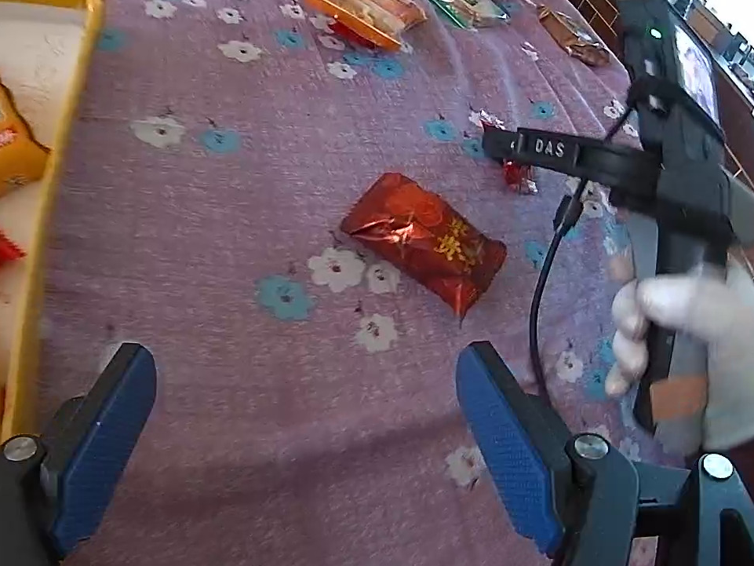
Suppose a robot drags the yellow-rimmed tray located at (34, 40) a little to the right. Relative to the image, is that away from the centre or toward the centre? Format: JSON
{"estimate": "toward the centre"}
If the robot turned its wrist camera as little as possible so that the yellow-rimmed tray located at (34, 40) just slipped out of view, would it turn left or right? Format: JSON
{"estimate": "right"}
